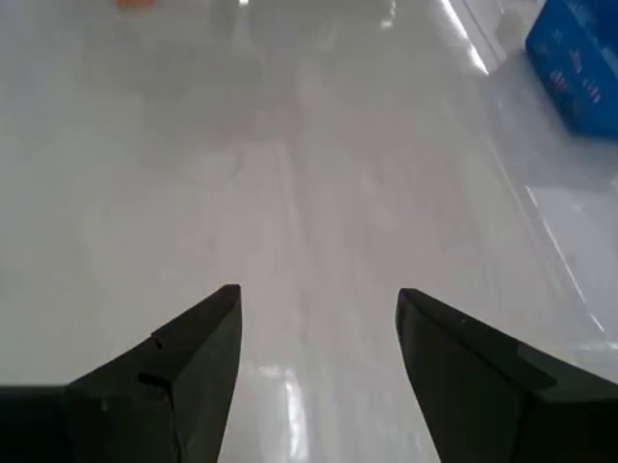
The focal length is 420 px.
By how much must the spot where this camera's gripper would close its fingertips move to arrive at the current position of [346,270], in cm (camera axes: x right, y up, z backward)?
(1.9, -0.4, -13.8)

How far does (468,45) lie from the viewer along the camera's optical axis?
43.0 centimetres

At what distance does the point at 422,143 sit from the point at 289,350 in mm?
204

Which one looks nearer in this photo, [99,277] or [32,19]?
[99,277]

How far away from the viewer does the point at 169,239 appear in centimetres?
22.4

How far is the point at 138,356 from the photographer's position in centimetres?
6.6

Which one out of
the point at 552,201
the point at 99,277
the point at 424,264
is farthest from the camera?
the point at 552,201

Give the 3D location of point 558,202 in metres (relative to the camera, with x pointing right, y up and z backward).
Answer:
(0.195, 0.023, -0.341)

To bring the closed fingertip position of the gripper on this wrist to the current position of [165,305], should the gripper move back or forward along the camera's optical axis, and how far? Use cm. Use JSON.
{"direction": "forward", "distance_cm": 9.3}

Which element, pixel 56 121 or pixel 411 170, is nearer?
pixel 56 121

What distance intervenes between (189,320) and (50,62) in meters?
0.266

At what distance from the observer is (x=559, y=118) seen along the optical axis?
1.335 ft

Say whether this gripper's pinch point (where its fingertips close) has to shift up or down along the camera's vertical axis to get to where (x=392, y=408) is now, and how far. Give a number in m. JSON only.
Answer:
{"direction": "down", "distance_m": 0.068}

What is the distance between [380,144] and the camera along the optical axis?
1.046 ft

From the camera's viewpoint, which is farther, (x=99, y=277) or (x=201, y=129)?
(x=201, y=129)

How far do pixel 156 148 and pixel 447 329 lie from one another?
223 mm

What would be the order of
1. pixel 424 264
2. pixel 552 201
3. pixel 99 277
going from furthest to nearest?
pixel 552 201
pixel 424 264
pixel 99 277

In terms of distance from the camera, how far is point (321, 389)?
0.667 feet

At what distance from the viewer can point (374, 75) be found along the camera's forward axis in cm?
36.1

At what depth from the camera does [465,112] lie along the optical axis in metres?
0.372

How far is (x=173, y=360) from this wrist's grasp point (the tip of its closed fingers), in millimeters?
51

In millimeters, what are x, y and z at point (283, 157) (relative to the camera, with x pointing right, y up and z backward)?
(-17, 50, -283)

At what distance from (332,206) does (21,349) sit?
0.184m

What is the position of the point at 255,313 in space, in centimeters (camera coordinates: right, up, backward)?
(-2.8, -4.2, -21.5)

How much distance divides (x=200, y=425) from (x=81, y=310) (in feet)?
0.478

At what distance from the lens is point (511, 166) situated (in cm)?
35.0
